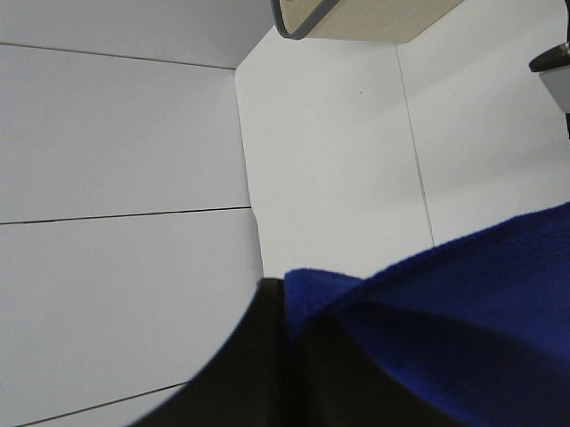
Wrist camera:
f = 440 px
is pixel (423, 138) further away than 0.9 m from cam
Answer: No
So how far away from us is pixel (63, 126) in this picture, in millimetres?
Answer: 990 mm
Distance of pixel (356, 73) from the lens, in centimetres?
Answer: 80.3 cm
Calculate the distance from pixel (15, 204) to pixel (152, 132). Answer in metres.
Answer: 0.338 m
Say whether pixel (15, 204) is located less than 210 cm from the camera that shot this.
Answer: Yes
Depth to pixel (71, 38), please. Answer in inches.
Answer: 40.6 in
